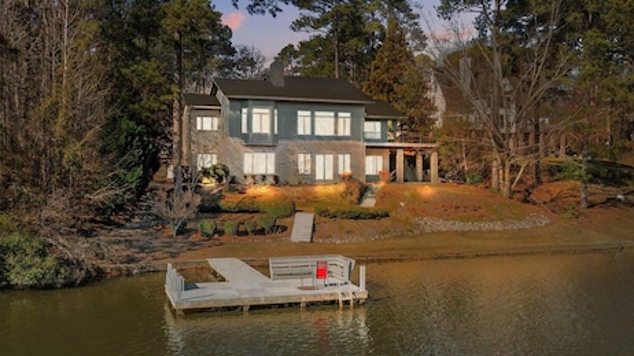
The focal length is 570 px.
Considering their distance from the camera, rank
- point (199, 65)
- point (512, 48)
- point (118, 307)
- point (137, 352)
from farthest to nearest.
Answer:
point (199, 65) → point (512, 48) → point (118, 307) → point (137, 352)

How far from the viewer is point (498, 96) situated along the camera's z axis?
4612 cm

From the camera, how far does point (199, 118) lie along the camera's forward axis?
44.3m

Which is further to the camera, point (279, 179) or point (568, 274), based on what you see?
point (279, 179)

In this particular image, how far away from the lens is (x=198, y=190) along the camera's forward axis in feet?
132

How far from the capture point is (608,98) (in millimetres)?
45225

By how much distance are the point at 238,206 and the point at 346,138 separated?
12692mm

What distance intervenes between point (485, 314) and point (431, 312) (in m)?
1.85

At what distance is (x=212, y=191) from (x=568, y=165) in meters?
31.0

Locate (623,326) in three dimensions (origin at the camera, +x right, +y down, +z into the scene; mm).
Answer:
(9798, 4741, 18402)

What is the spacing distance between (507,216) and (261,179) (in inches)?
699

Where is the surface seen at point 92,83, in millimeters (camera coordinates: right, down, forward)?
(-12269, -5174, 30887)

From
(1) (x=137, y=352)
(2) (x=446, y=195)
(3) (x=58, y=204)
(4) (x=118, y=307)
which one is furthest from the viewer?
(2) (x=446, y=195)

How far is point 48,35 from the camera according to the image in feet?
97.8

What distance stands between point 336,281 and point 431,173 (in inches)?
1054

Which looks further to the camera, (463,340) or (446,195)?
(446,195)

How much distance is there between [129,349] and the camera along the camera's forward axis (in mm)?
15598

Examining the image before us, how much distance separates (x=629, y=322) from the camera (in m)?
18.8

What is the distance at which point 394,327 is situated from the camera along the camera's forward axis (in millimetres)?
18098

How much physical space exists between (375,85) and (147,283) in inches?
1378

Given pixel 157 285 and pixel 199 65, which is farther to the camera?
pixel 199 65

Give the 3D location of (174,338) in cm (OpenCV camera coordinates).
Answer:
(-420, 475, 1670)

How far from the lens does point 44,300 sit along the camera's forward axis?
21150 millimetres
